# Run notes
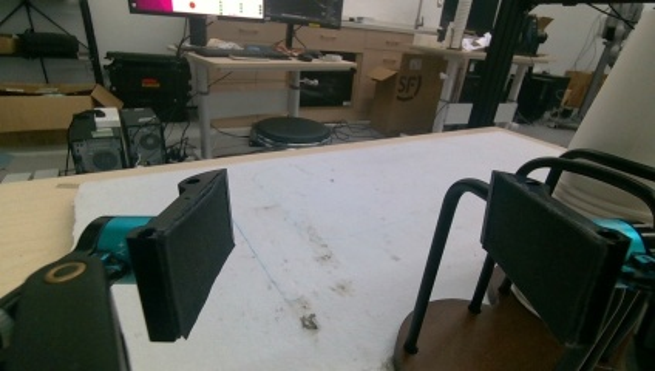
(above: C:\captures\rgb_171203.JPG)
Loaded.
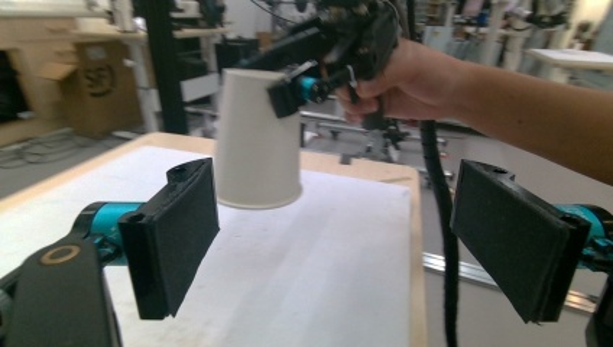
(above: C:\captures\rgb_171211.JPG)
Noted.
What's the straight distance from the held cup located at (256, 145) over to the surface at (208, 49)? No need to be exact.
273 cm
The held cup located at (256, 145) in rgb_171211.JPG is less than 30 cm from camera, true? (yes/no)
yes
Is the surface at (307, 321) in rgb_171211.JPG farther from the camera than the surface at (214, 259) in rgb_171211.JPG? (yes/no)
no
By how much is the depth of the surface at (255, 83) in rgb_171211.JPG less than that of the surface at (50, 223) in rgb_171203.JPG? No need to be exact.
11 cm
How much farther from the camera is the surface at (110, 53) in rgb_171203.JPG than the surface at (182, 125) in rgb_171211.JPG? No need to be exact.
100 cm
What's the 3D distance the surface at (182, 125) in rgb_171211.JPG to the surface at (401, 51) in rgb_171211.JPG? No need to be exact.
134 cm
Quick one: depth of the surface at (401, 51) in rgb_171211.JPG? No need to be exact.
25 cm
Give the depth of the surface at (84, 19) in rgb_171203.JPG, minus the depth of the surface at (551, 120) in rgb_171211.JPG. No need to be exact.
212 cm
